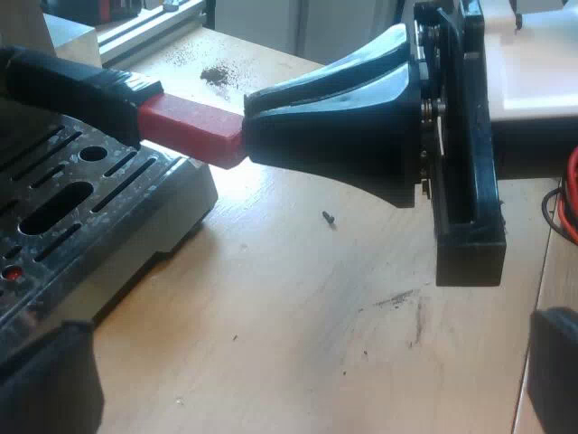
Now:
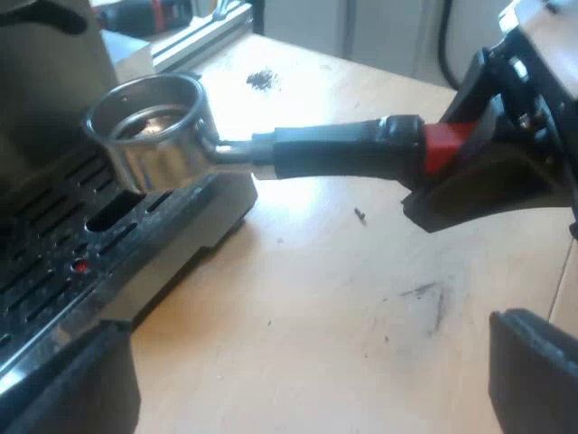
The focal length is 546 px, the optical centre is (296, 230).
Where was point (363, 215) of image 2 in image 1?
[332, 218]
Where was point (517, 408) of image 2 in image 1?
on the gripper
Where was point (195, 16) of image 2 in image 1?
[143, 8]
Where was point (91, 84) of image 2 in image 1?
hidden
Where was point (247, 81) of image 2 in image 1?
[202, 77]
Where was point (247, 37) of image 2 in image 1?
[199, 32]
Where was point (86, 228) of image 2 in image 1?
[19, 230]
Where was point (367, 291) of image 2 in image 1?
[340, 300]
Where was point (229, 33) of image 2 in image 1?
[181, 27]
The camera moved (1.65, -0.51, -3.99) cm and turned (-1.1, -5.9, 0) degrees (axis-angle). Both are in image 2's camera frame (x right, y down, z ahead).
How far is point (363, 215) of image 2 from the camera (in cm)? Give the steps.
In image 1: (332, 218)
Lens distortion: small
Corrected for the turn = (332, 218) rotated by (1.1, 5.9, 0) degrees = (389, 207)
Disparity in x = 389 - 363 = 26 px
Pixels from centre = 389 - 296 = 93 px
Depth = (focal length × move right - pixels from centre × move ahead) / disparity = (546 × 1.65 - 93 × (-3.99)) / 26 = (900.9 - (-371.07)) / 26 = 1271.97 / 26 = 48.9 cm
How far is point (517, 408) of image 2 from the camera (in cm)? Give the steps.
In image 1: it moves with the camera, so can't triangulate
Depth by eye ≈ 10.8 cm
